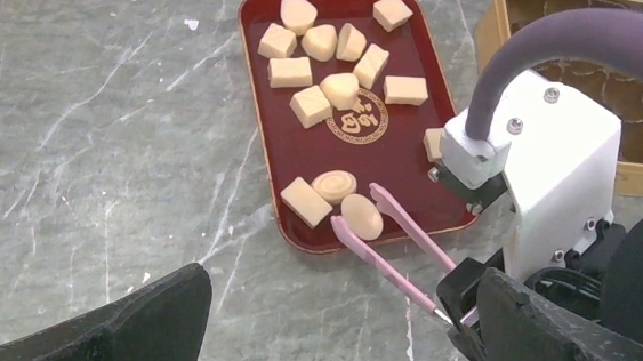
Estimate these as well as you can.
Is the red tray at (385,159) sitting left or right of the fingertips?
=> right
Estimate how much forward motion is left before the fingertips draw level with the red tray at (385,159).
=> approx. 9 in
